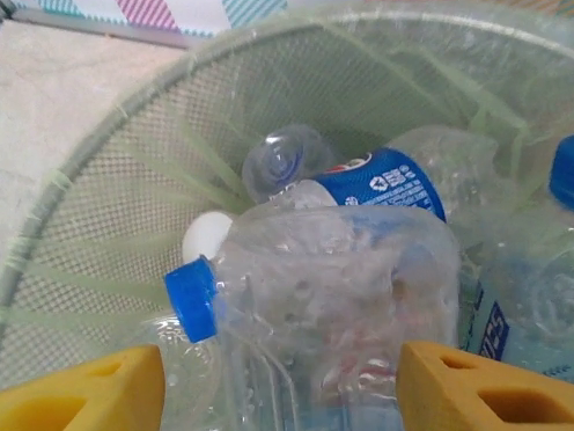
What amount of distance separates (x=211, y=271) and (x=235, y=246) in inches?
0.53

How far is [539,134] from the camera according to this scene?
18.1 cm

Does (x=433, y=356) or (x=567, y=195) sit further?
(x=567, y=195)

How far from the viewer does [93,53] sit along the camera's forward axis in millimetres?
611

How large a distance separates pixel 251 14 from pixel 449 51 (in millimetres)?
414

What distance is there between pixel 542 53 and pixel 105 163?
0.177 metres

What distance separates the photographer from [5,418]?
0.064 metres

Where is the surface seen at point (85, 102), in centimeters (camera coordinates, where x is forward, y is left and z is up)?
(58.0, 26.4, 14.8)

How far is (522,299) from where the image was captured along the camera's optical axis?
0.173 meters

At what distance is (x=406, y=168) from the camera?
0.639 feet

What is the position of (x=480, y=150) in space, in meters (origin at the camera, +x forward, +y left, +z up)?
(0.206, -0.087, 0.030)

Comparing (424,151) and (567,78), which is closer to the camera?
(567,78)

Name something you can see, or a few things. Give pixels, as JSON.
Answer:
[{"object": "bottles", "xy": [336, 300]}]

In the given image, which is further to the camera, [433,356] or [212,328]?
[212,328]

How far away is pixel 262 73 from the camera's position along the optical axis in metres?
0.203

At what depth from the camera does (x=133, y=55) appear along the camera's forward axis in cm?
59.4

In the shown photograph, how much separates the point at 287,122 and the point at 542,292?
13.4cm

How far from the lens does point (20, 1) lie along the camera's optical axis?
0.698 m
